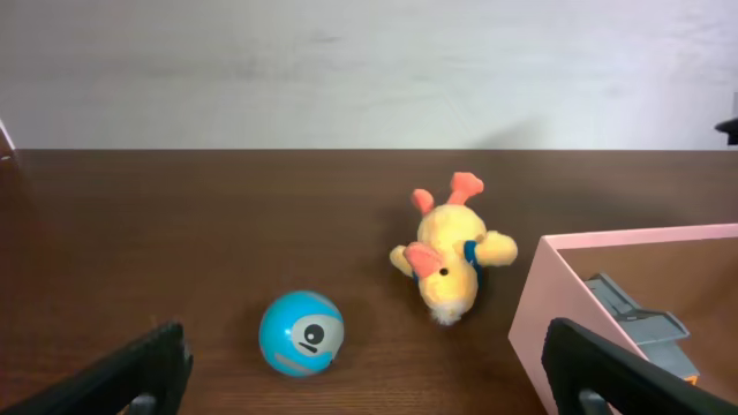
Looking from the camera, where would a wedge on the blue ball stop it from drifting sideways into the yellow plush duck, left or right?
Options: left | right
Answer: right
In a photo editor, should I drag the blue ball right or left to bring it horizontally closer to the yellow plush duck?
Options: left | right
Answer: right
